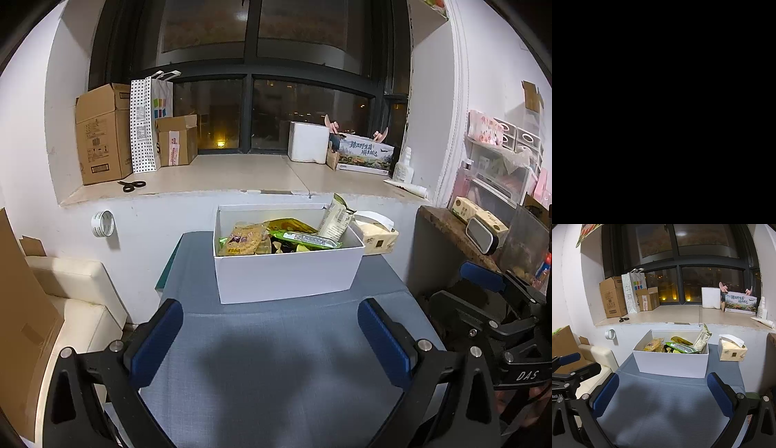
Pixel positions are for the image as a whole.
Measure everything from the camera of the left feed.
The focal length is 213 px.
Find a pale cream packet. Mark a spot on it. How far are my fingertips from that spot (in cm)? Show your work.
Where the fingertips would meet: at (271, 293), depth: about 13.1 cm
Pale cream packet: at (336, 216), depth: about 45.1 cm
Ahead = object depth - fingertip depth = 45.1 - 13.1 = 32.0 cm
Right of the fingertips: about 14.3 cm
Down from the fingertips: about -8.3 cm
Distance = sqrt(ahead^2 + right^2 + down^2) = sqrt(32.0^2 + 14.3^2 + (-8.3)^2) = 36.0 cm
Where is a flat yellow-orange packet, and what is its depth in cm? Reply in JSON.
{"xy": [241, 238], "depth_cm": 41.1}
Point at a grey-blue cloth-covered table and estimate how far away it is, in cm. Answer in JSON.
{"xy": [276, 362], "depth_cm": 30.1}
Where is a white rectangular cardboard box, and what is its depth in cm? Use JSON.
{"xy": [286, 272], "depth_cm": 37.6}
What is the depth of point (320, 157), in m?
0.898
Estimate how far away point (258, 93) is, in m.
0.868
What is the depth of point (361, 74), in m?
0.812
